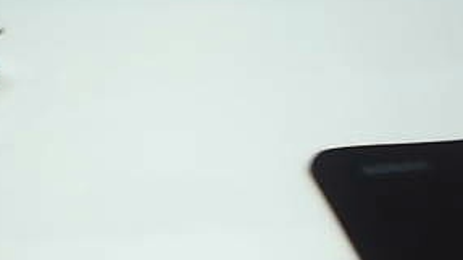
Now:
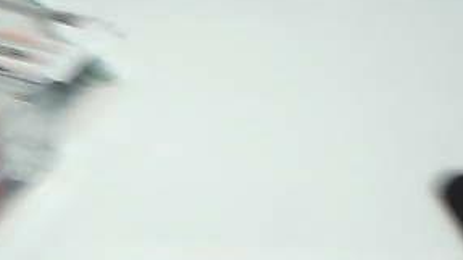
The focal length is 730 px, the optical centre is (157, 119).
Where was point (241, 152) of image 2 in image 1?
[121, 145]
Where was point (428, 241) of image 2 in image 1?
[297, 221]
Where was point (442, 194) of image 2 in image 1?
[310, 171]
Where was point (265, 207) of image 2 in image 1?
[141, 198]
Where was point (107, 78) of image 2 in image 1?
out of view
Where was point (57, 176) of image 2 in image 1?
out of view
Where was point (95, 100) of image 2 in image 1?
out of view
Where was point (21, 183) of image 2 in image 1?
out of view
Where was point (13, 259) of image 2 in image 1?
out of view
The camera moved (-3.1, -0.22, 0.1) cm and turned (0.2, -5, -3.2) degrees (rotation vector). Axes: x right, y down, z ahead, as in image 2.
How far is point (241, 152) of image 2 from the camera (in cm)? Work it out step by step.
Same point in image 1: (121, 145)
Lens distortion: small
Corrected for the turn = (121, 145) rotated by (-0.2, 5, 3.2) degrees = (183, 147)
Disparity in x = 183 − 241 = -58 px
Pixels from centre = 183 − 157 = 26 px
Depth = (focal length × move right − pixels from centre × move ahead) / disparity = (730 × (-3.1) − 26 × 0.1) / (-58) = (-2263 − 2.6) / (-58) = -2265.6 / (-58) = 39.1 cm
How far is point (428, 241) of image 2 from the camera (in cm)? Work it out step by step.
Same point in image 1: (297, 221)
Lens distortion: small
Corrected for the turn = (297, 221) rotated by (-0.2, 5, 3.2) degrees = (358, 235)
Disparity in x = 358 − 428 = -70 px
Pixels from centre = 358 − 157 = 201 px
Depth = (focal length × move right − pixels from centre × move ahead) / disparity = (730 × (-3.1) − 201 × 0.1) / (-70) = (-2263 − 20.1) / (-70) = -2283.1 / (-70) = 32.6 cm
